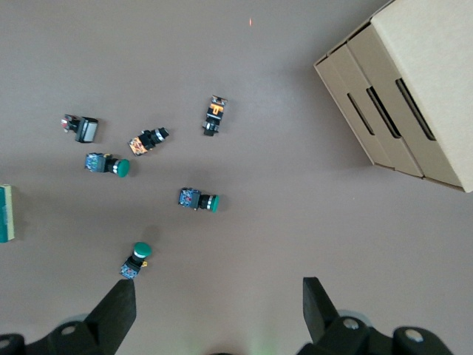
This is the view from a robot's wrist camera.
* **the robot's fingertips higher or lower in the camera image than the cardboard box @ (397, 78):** Lower.
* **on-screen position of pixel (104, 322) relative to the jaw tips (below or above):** Below.
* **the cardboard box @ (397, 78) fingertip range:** 31.9 cm.
